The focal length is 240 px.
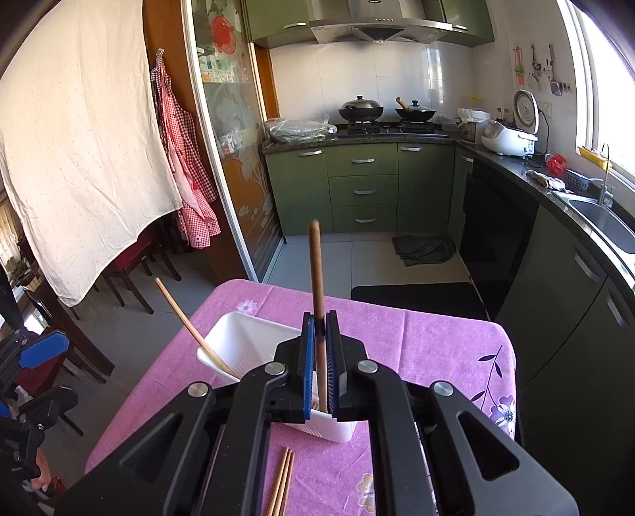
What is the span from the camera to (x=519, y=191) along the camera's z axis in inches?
26.37

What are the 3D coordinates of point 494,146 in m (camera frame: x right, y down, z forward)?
(0.924, -0.595, 0.901)

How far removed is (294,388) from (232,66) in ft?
5.209

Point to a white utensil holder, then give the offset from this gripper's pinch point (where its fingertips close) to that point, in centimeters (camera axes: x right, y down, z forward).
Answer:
(238,341), offset (-7.9, 4.4, 10.2)

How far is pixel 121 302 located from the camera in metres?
1.573

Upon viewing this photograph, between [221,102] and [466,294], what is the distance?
5.634ft

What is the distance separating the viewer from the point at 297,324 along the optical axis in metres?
0.403

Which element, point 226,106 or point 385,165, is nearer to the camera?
point 226,106

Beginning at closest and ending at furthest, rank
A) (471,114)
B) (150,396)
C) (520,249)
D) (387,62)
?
(150,396) < (520,249) < (471,114) < (387,62)

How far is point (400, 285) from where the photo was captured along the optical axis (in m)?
1.404

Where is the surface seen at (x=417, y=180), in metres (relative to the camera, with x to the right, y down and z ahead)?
(0.675, -0.539, 1.458)

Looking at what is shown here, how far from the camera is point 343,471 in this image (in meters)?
0.205

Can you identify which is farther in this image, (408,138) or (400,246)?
(400,246)

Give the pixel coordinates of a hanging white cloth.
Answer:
(79, 158)

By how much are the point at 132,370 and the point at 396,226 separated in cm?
205.7

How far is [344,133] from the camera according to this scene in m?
1.500

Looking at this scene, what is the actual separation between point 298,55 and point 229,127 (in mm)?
1040

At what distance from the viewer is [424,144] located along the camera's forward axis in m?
1.303

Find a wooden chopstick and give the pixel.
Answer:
(185, 319)

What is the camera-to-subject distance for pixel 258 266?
1.490 m
